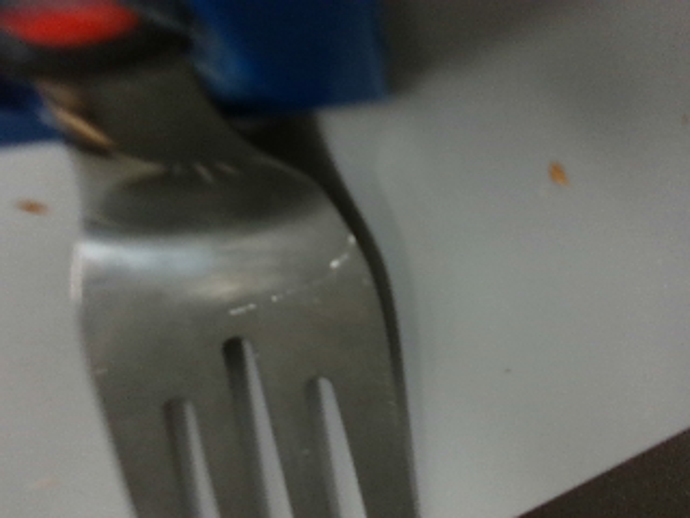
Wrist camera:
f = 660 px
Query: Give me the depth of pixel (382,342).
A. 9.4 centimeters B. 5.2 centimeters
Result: A
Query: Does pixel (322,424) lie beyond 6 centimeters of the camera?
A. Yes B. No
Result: A
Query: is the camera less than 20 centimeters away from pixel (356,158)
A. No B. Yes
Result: B
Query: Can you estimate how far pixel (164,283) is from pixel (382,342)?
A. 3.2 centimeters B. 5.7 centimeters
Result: A
